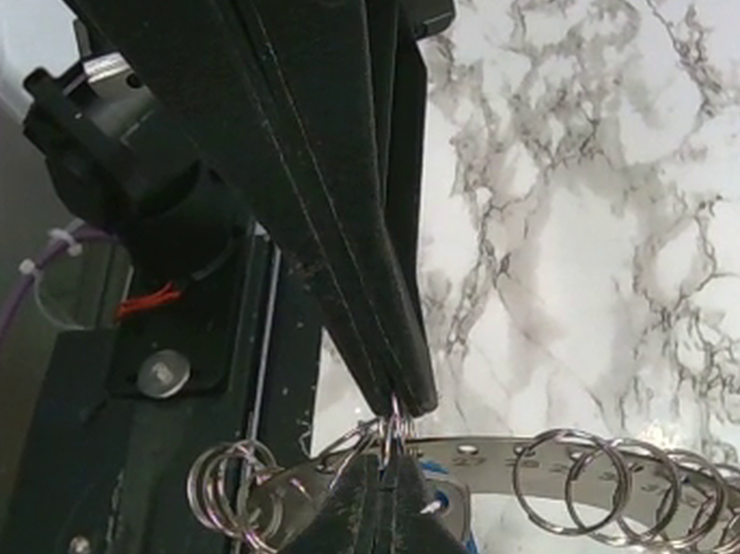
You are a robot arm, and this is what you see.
farther from camera: the spot at 417,326 or the spot at 341,78? Reply in plain English.
The spot at 417,326 is further away.

What's nearer the camera in this picture, the spot at 732,339 or the spot at 549,468? Reply in plain English.
The spot at 549,468 is in front.

I want to know how far the spot at 182,483 is from the camera. Reply in plain English.
It's roughly 0.431 m from the lens.

